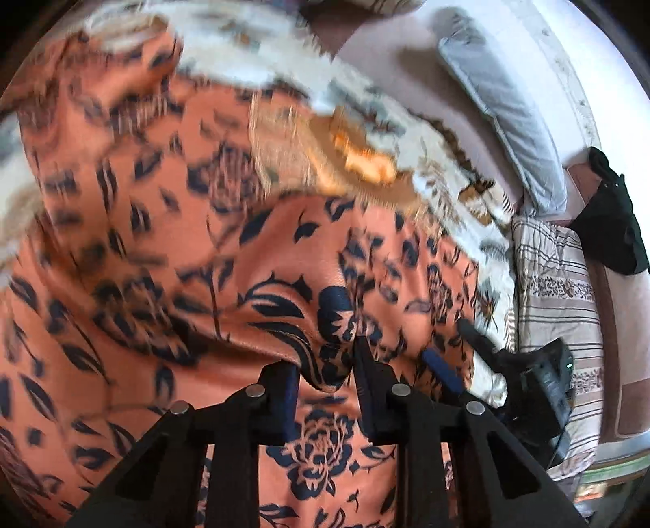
Going straight from the grey pillow at <504, 109> to the orange flowered garment at <228, 260> covers 0.57 m.
The direct distance between the surface at <172, 336> and the surface at <200, 240> works out to 0.06 m.
The range from the camera to the surface at <122, 217> is 0.11 m.
Between the surface at <192, 358> and the orange flowered garment at <228, 260>, the nearer to the camera turns out to be the surface at <192, 358>.
The depth at the surface at <172, 336> is 0.12 m.
The image puts the grey pillow at <504, 109> at a depth of 0.32 m.
